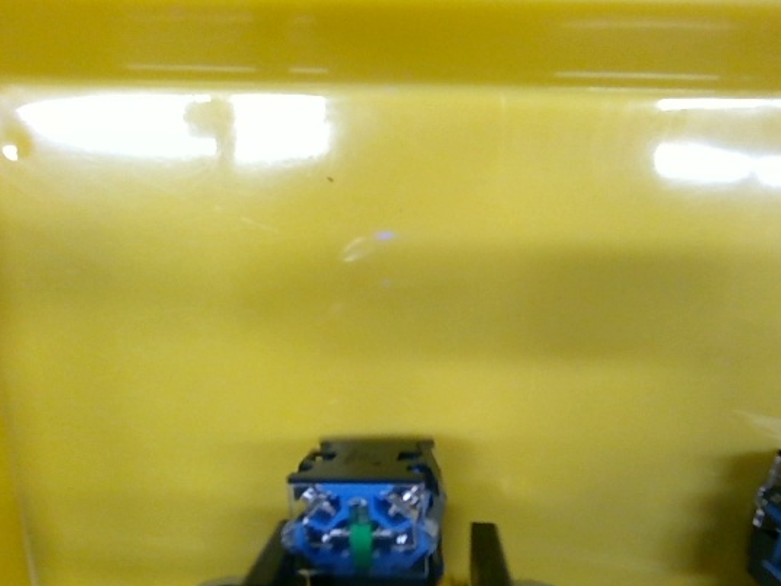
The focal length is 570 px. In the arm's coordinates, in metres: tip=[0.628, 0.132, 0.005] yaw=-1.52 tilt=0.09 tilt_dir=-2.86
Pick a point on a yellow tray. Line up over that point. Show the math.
Yellow tray: at (567, 240)
Where the gripper would land: (391, 553)
Error right in the picture: about 0.050 m
Error up in the picture: about 0.089 m
Picture right, in the arm's axes = (cos(yaw), sin(yaw)) = (cos(-1.52), sin(-1.52)) = (0.051, -0.999)
Picture up, in the arm's axes = (-sin(yaw), cos(yaw)) = (0.999, 0.051)
Move = error right * picture right + error up * picture up = 0.050 * (0.051, -0.999) + 0.089 * (0.999, 0.051) = (0.091, -0.045) m
Goal = tip + move = (0.628, 0.132) + (0.091, -0.045) = (0.719, 0.087) m
Length of the move = sqrt(0.091^2 + (-0.045)^2) = 0.102 m
Already lined up (within 0.02 m)? 0.102 >= 0.02, so no
